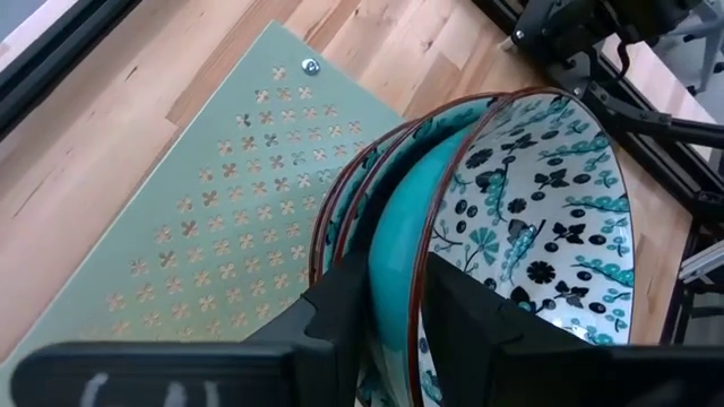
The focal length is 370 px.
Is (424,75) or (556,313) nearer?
(556,313)

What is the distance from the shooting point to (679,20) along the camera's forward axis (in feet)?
1.120

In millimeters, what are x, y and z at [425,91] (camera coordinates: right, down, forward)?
(67, -127, 399)

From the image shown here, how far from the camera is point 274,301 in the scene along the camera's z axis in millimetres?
174

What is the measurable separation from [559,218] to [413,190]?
0.093 metres

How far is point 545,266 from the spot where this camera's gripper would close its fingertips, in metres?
0.079

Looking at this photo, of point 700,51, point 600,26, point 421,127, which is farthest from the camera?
point 700,51

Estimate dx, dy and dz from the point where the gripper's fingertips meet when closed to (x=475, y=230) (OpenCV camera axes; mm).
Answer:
(35, -10, 40)

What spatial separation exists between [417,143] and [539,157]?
64 mm

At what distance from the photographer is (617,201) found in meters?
0.141

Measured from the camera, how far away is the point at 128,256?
0.154m

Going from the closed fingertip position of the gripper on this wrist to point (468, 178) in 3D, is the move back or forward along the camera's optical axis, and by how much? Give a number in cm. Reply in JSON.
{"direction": "forward", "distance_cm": 3.2}

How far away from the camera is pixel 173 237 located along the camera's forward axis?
0.161 metres

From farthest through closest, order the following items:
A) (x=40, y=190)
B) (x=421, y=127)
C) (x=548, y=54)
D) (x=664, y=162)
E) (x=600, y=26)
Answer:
(x=664, y=162) → (x=548, y=54) → (x=600, y=26) → (x=40, y=190) → (x=421, y=127)

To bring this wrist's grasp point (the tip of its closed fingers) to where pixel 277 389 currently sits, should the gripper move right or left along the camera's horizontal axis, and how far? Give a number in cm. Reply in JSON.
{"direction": "left", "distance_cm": 1.9}

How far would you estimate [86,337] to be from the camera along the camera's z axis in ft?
0.475

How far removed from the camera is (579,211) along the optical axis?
0.147 m

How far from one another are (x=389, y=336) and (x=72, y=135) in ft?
1.030

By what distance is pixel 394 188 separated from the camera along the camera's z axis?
3.93 inches

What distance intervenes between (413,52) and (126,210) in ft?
1.097

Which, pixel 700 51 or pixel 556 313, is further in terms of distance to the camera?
pixel 700 51

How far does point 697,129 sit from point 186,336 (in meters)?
0.567

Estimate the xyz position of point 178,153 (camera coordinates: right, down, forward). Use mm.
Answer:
(-84, -24, 165)

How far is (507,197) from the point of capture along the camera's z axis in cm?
15.0

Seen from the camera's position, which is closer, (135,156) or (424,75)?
(135,156)

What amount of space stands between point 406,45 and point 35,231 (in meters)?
0.369

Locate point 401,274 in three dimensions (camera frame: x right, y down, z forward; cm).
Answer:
(0.8, 1.5, 8.1)
